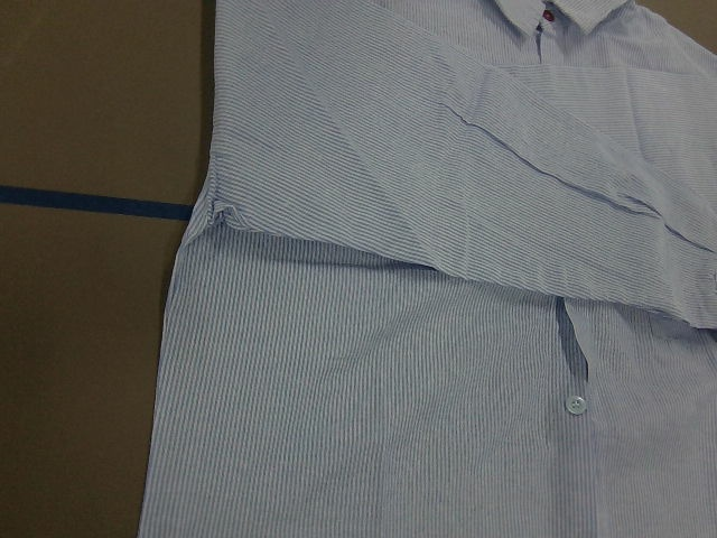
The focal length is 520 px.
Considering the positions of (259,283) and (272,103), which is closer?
(259,283)

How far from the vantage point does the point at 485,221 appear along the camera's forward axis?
0.371m

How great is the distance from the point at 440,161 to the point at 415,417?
0.179 metres

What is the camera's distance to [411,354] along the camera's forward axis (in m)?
0.332

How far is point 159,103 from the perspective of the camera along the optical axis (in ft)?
1.056

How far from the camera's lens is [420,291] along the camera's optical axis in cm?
34.3

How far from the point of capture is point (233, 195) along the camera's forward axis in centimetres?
31.6

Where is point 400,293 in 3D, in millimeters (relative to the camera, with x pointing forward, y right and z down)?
(339, 27, 14)

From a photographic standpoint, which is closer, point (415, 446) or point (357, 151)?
point (415, 446)

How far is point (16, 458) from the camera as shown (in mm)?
254

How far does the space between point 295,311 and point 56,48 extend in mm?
212

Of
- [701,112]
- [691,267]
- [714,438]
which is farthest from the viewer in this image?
[701,112]

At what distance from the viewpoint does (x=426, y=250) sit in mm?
346

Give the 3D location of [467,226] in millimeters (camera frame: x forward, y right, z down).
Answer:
(364, 76, -32)

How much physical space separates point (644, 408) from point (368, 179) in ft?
0.843

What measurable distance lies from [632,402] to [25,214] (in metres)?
0.407

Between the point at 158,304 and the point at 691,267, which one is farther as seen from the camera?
the point at 691,267

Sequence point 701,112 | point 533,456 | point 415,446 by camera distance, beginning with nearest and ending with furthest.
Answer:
point 415,446
point 533,456
point 701,112

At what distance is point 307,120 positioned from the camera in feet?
1.150

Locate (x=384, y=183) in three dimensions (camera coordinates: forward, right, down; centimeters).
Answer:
(35.3, 1.7, -6.0)

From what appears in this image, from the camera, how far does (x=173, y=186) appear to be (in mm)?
312

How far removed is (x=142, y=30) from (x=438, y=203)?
221mm

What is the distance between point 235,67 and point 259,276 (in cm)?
14.0
